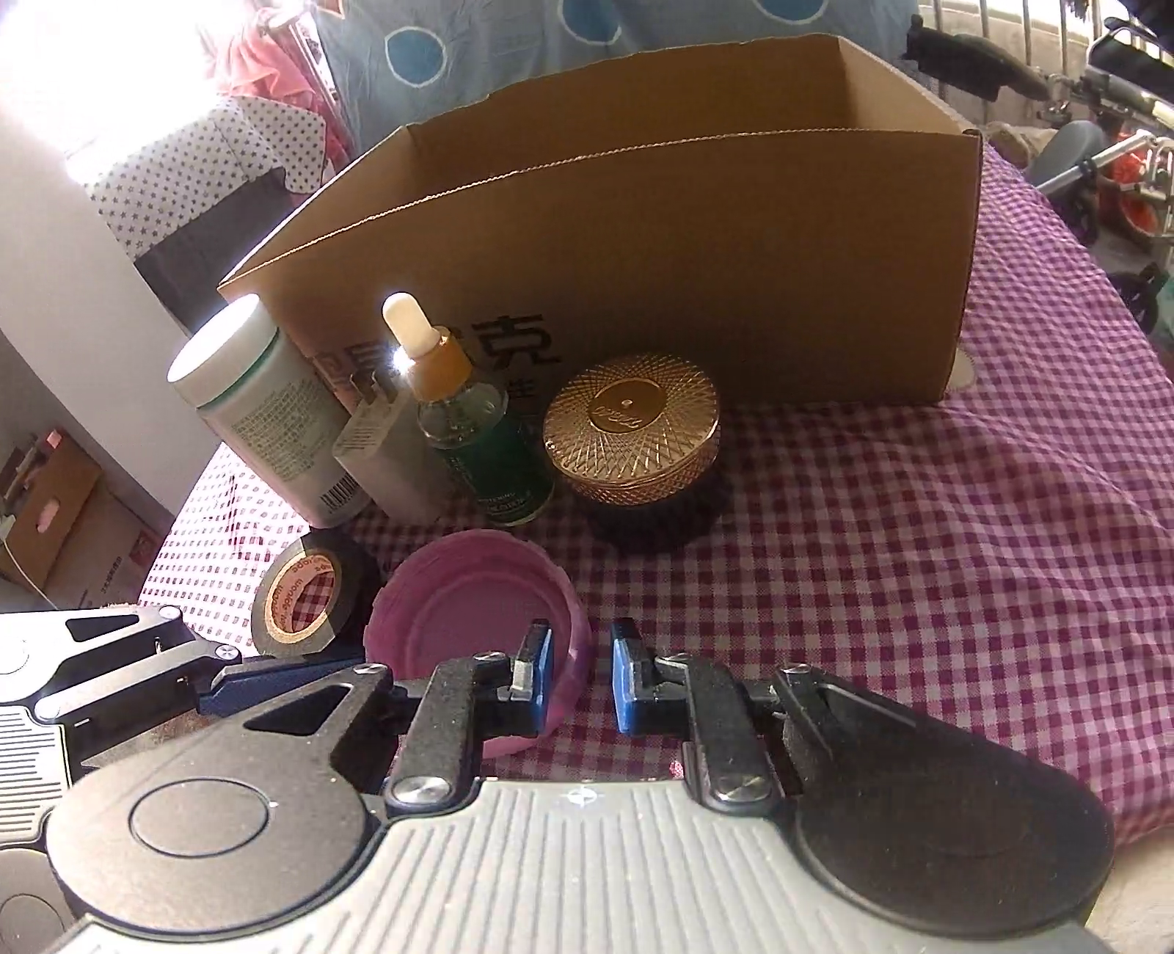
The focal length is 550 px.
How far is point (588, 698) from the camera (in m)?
0.15
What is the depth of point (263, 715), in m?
0.07
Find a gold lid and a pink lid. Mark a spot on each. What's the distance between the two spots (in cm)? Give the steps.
Gold lid: at (629, 432), depth ~ 15.5 cm
Pink lid: at (470, 591), depth ~ 16.8 cm
Offset in the image plane ~ 6.8 cm
Depth offset = 16.8 - 15.5 = 1.3 cm
Distance = sqrt(offset in the image plane**2 + depth offset**2) = sqrt(6.8**2 + 1.3**2) = 6.9 cm
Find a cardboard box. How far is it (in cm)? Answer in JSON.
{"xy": [764, 210], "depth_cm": 13.5}
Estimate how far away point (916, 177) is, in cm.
11.1
